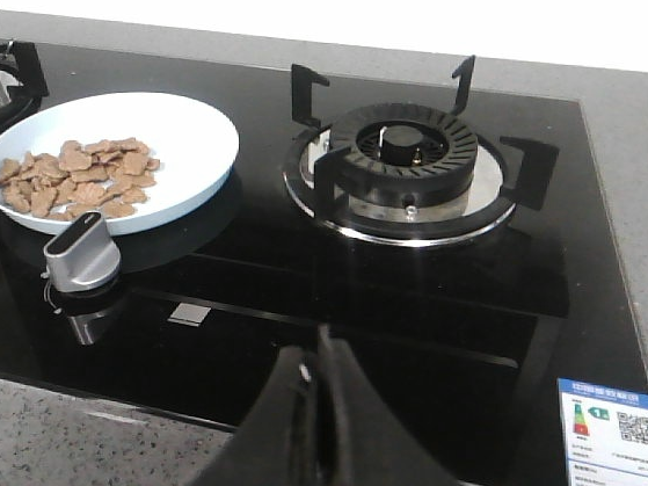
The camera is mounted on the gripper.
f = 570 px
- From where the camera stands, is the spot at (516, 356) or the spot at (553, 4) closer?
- The spot at (516, 356).
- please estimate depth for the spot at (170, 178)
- ~42.9 centimeters.
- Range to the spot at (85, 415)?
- ~28.0 centimeters.
